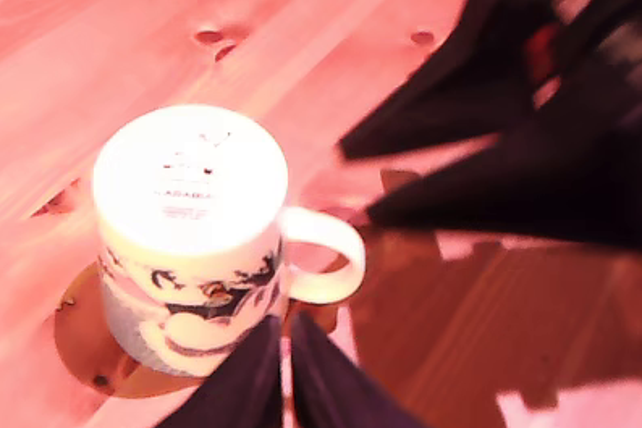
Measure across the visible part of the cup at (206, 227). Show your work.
Physical span ≈ 8.2 cm
Endpoints: (102, 285), (287, 182)
Span in pixels = √((287 - 102)² + (285 - 182)²) = 212 px
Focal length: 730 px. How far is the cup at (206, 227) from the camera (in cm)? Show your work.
Depth = focal length × physical span / span in pixels = 730 × 8.2 / 212 = 28.2 cm
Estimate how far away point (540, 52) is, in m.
0.26
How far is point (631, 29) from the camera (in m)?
0.22
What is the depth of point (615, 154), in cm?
20.9
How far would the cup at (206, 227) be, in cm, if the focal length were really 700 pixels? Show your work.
Depth = focal length × physical span / span in pixels = 700 × 8.2 / 212 = 27.1 cm
